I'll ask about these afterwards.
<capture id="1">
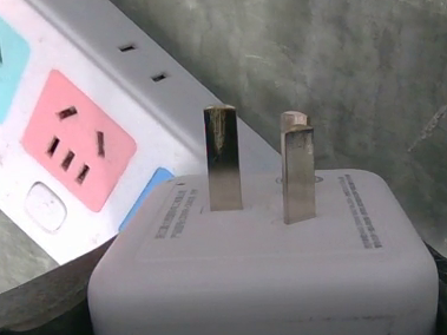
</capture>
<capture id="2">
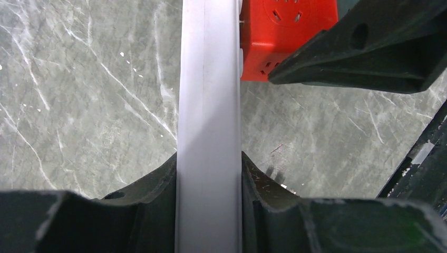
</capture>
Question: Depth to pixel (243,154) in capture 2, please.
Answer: ~13.1 cm

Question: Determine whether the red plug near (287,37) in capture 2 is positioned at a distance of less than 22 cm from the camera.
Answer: yes

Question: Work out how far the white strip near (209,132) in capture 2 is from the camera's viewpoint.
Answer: ~10.5 cm

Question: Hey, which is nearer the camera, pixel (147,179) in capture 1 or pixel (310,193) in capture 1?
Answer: pixel (310,193) in capture 1

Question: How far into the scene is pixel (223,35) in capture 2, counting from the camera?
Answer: ~11.3 cm

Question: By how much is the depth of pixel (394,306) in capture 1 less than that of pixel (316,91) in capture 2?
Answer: 16.2 cm

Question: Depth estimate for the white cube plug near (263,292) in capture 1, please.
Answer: ~8.2 cm

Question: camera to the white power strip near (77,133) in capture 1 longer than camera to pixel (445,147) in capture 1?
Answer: yes

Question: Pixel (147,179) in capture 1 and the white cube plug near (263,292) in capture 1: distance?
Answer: ~7.9 cm

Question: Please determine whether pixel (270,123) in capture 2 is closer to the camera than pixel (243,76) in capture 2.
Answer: no

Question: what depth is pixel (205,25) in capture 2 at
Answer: ~11.4 cm

